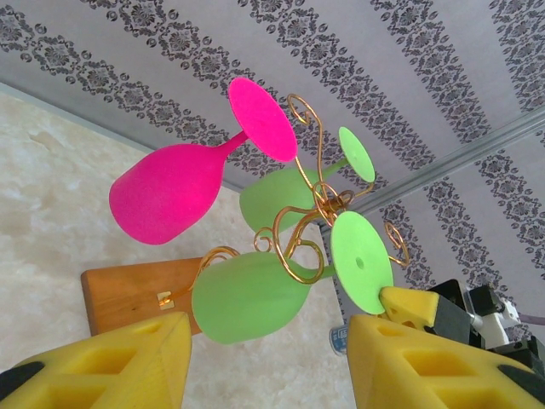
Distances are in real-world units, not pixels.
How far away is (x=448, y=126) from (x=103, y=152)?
0.73 meters

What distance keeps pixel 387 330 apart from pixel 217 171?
0.24 metres

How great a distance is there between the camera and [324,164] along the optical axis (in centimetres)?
81.9

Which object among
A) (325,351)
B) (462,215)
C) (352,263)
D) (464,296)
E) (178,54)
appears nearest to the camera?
(352,263)

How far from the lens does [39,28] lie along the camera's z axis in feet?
1.47

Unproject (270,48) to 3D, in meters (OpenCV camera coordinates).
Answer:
(0.006, -0.253, 0.531)

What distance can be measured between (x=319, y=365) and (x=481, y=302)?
0.52m

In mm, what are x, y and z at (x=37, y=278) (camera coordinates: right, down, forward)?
(-277, 86, 401)

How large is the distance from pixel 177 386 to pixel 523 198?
89.7cm

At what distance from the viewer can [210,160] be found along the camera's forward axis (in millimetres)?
290

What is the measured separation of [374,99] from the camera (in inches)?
25.99

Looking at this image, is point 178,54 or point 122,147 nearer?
point 178,54

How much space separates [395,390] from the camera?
0.201 ft

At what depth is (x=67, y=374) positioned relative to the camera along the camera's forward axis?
0.197 feet

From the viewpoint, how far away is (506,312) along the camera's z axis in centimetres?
28.3

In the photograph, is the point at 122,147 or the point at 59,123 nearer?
the point at 59,123

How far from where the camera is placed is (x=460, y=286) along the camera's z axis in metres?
0.30
